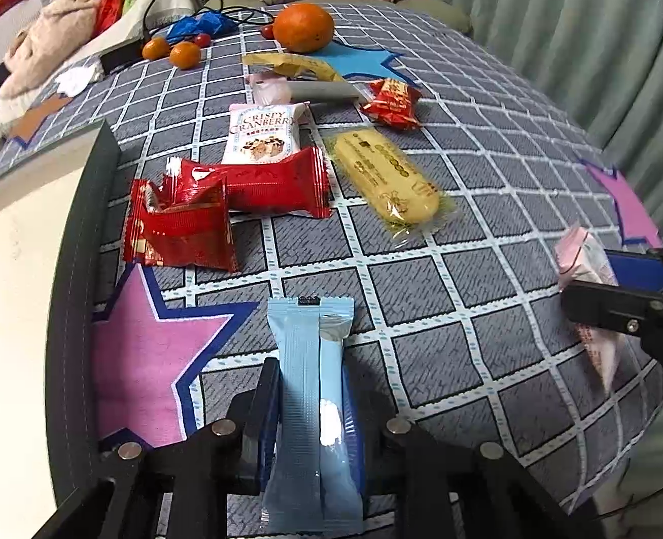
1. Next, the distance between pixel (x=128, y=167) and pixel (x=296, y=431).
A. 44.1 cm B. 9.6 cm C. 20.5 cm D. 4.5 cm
C
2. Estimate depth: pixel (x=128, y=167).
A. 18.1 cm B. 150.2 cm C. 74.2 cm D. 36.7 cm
A
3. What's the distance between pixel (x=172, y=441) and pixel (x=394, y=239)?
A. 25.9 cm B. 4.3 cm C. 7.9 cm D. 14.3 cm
D
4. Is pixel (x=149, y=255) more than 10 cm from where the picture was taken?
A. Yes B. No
A
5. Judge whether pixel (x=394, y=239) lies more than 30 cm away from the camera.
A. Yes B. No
B
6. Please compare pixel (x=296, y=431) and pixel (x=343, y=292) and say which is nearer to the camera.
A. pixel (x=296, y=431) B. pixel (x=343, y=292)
A
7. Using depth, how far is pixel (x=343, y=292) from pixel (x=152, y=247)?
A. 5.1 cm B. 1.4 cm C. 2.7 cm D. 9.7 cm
D
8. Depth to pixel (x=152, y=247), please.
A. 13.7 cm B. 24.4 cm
A
